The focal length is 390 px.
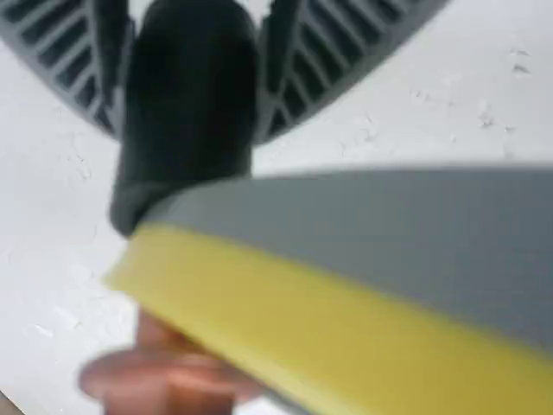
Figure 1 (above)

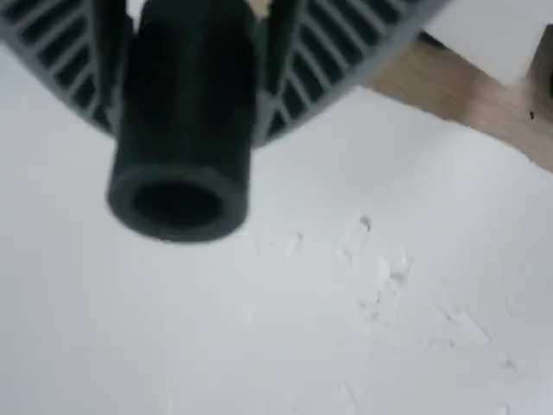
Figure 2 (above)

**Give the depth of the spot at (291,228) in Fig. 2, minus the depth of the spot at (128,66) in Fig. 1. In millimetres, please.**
187mm.

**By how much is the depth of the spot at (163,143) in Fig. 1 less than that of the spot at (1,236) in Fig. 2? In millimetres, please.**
163mm.

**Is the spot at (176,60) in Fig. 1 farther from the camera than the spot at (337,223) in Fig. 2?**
No.

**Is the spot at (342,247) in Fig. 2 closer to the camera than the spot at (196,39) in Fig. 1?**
No.

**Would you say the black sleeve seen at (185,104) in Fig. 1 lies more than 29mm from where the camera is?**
Yes.

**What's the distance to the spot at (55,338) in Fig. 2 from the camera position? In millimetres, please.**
About 242mm.

